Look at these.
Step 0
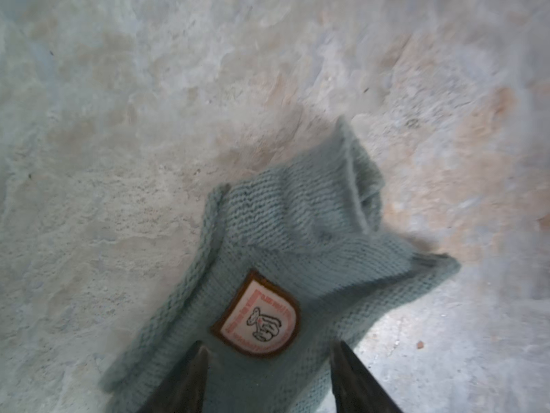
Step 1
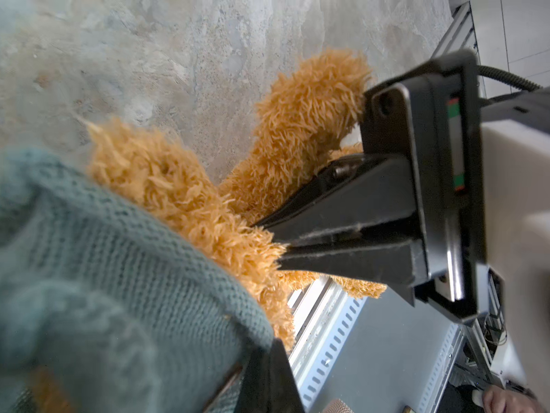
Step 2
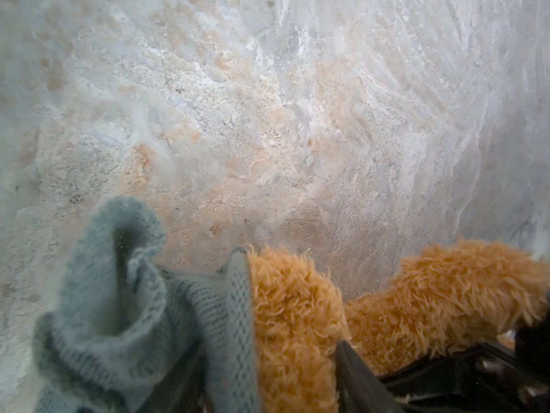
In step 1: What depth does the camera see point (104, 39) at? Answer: About 158 millimetres.
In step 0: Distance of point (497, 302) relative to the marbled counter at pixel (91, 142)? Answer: About 228 millimetres.
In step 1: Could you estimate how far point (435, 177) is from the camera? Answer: About 85 millimetres.
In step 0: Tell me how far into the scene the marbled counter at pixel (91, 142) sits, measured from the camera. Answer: About 121 millimetres.
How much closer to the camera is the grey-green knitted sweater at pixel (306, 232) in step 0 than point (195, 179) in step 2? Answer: 66 millimetres.
